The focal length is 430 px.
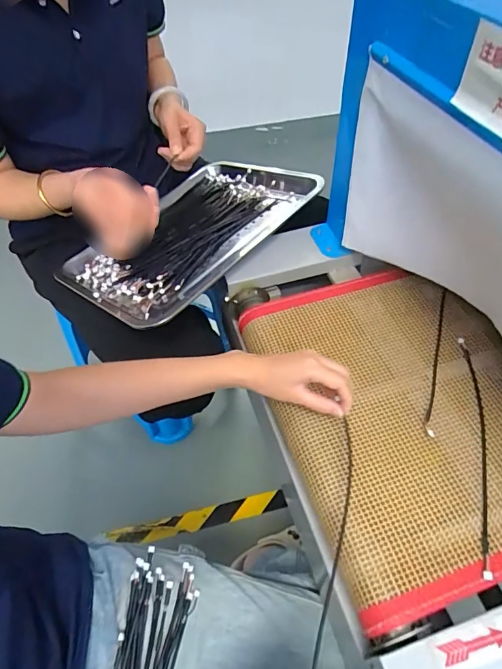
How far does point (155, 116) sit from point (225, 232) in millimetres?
304

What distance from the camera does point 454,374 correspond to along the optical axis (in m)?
0.529

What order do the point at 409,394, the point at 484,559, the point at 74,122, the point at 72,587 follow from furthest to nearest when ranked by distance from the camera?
the point at 74,122 > the point at 409,394 > the point at 72,587 > the point at 484,559

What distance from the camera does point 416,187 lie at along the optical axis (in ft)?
1.735

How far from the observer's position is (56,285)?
73.9 centimetres

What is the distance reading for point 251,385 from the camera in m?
0.471

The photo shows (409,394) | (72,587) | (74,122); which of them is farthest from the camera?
(74,122)

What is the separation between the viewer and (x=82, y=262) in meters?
0.713

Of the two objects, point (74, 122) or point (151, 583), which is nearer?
point (151, 583)

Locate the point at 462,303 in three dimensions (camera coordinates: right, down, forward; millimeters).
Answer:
(268, -39, 547)

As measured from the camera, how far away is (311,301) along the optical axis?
616 millimetres

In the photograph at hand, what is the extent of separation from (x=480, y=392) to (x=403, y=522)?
19.2 centimetres

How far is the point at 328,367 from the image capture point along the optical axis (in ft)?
1.492

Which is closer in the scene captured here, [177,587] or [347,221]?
[177,587]

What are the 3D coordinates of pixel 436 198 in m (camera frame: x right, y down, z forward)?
(0.219, -0.160, 0.511)

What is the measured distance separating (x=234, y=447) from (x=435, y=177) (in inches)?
33.55

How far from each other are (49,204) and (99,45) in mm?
262

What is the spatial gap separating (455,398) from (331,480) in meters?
0.176

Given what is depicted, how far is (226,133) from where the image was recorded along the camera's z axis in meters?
2.005

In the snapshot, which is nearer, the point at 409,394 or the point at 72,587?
the point at 72,587

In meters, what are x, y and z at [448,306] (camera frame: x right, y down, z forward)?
(0.258, -0.036, 0.566)

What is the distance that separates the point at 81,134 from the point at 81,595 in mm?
640

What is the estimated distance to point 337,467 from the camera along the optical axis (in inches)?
18.90
